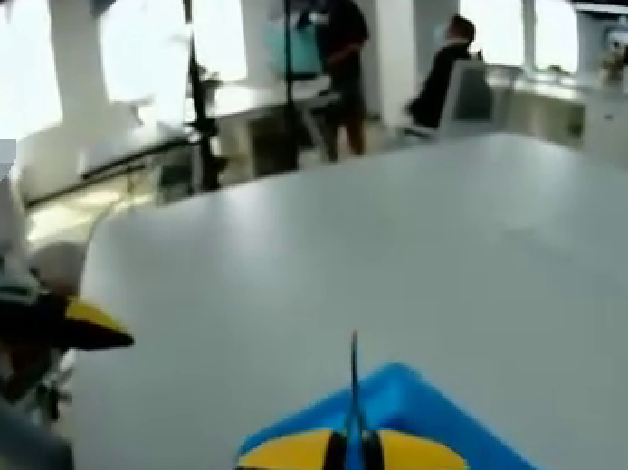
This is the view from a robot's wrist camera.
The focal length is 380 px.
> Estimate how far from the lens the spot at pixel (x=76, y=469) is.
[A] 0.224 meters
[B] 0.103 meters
A
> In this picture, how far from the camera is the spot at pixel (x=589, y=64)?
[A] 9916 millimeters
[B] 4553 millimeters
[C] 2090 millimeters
B
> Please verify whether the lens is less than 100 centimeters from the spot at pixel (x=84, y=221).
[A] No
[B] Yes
A
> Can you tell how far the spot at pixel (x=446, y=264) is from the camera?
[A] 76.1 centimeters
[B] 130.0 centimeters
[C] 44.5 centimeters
C
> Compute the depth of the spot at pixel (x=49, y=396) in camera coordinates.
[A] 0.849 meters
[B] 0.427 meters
A
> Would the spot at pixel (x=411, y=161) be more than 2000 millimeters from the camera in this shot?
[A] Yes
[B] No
B
